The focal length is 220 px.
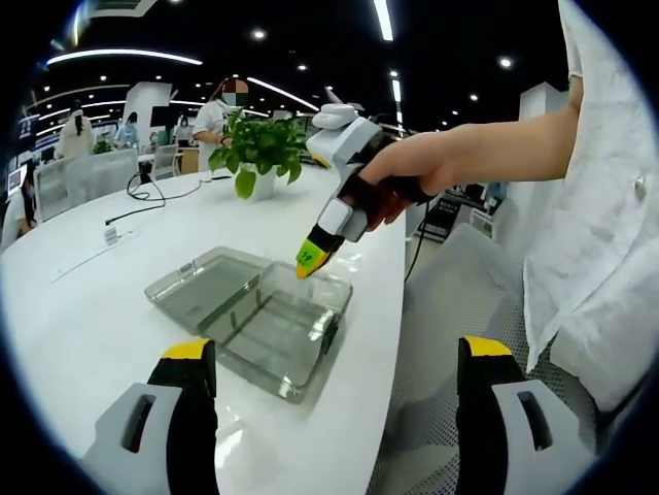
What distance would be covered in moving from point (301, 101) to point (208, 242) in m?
5.878

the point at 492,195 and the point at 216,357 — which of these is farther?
the point at 492,195

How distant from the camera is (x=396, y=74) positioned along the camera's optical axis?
318.8 cm

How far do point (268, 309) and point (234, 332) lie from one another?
0.061 metres

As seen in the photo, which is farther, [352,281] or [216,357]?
[352,281]

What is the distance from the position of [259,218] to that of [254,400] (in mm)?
485

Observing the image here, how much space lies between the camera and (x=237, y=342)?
211mm

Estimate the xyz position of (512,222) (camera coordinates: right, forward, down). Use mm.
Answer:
(1962, 1786, -269)

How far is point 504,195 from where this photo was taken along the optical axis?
2.020 m

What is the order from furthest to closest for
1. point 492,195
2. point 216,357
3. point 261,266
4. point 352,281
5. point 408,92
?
1. point 408,92
2. point 492,195
3. point 352,281
4. point 261,266
5. point 216,357

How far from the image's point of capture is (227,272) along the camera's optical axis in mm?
288

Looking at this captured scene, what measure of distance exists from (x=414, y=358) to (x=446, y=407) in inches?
3.85

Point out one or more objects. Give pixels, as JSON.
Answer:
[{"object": "black ceiling", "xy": [463, 41]}]

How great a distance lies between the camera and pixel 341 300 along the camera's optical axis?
27.1cm

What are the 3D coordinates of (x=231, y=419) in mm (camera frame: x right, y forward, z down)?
(-92, 131, 153)

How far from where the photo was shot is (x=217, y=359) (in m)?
0.183

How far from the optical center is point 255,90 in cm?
422.3

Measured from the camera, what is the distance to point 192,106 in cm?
362.4
